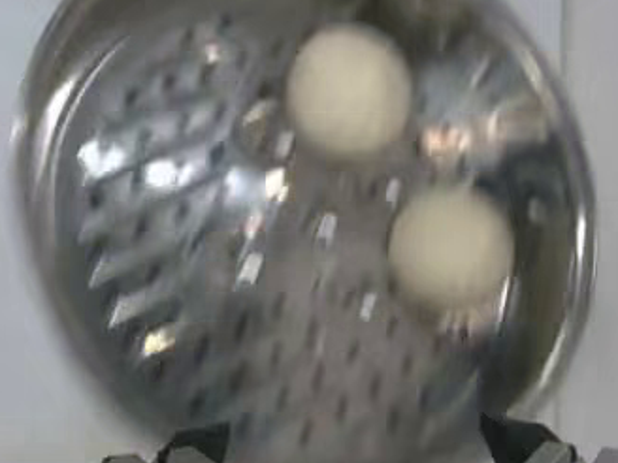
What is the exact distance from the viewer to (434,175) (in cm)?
39.5

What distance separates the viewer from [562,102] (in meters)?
0.360

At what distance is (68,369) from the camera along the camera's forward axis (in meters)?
0.441

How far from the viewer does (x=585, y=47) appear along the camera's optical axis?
2.104 feet

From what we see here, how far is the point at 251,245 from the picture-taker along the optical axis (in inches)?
13.97

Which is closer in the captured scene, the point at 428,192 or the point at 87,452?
the point at 428,192

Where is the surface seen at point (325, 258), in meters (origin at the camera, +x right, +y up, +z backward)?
(0.010, -0.017, -0.366)

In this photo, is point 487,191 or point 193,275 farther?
point 487,191

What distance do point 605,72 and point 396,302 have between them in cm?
39.2

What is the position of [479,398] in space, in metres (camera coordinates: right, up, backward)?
(0.098, -0.096, -0.347)

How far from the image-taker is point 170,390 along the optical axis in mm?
320

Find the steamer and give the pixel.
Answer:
[195, 287]

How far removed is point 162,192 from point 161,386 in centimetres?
10.4

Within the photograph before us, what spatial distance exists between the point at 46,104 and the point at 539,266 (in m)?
0.272

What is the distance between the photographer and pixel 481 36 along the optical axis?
37.4 cm

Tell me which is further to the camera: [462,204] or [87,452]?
[87,452]

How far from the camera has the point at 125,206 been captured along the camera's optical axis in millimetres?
335

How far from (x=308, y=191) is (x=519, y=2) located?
426 mm
